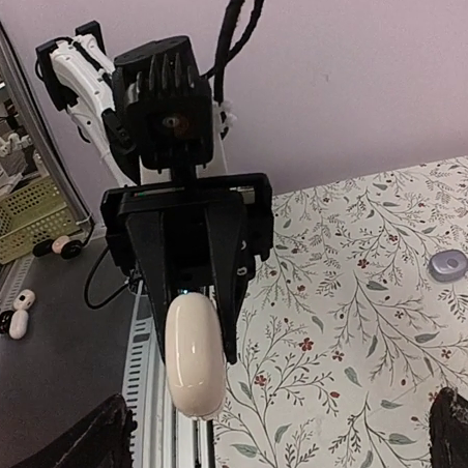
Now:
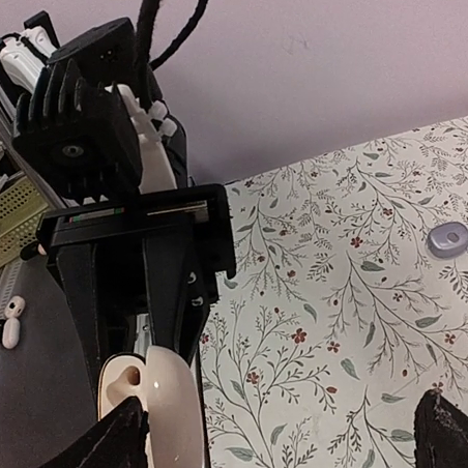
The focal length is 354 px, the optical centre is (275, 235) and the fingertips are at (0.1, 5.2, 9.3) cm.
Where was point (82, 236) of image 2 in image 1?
[149, 206]
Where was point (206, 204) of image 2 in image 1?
[253, 189]
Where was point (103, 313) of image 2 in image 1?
[167, 268]
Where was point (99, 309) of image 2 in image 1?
[166, 263]
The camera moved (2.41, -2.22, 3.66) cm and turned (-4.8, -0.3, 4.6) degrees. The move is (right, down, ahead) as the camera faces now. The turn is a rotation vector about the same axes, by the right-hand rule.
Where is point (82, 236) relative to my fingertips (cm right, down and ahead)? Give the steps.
Match in image 1: (149, 206)
Lens distortion: too large to triangulate
Depth ~ 14.3 cm
Right of the camera ~ -8.7 cm
Down from the camera ~ 0.1 cm
From the fingertips = (right, down, depth) - fingertips = (-8.7, 0.1, 14.3) - (0.1, 5.2, 9.3) = (-8.8, -5.1, 5.0) cm
Between the fingers? no
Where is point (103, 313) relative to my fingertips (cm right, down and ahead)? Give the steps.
Match in image 1: (167, 268)
Lens distortion: too large to triangulate
Depth ~ 13.3 cm
Right of the camera ~ -7.2 cm
Down from the camera ~ 3.2 cm
From the fingertips = (right, down, depth) - fingertips = (-7.2, 3.2, 13.3) - (0.1, 5.2, 9.3) = (-7.3, -2.0, 4.0) cm
Between the fingers? no
